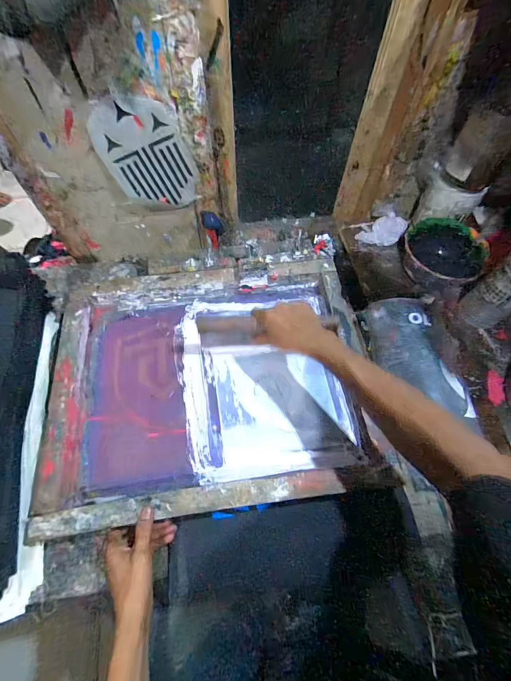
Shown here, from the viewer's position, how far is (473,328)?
0.644 metres

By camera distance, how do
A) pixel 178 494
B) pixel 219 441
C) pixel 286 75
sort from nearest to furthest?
pixel 178 494 < pixel 219 441 < pixel 286 75

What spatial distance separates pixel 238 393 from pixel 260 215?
1.938 feet

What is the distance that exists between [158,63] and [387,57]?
0.441 m

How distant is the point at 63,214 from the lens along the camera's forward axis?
0.711 m

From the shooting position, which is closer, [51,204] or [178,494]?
[178,494]

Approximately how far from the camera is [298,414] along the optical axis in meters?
0.577

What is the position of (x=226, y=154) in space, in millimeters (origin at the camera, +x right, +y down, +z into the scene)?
(-68, -426, 721)

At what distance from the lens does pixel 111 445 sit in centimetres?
54.8

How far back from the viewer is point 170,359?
0.632m

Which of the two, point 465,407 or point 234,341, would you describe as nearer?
point 465,407

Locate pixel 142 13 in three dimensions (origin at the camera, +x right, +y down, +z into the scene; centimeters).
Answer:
(-16.3, -47.0, 45.5)

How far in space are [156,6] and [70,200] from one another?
391mm

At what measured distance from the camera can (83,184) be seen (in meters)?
0.652

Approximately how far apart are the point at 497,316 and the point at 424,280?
0.502 ft

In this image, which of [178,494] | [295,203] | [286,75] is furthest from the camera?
[295,203]

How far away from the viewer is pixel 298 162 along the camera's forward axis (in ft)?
2.777

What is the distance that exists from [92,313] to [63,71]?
40.8cm

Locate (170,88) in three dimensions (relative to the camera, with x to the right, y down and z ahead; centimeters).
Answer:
(-14.5, -42.8, 53.5)

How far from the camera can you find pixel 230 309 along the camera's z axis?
69.7 centimetres

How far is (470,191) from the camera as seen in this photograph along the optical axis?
0.657 m

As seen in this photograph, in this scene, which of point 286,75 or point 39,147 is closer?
point 39,147

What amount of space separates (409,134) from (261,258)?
40.2 cm
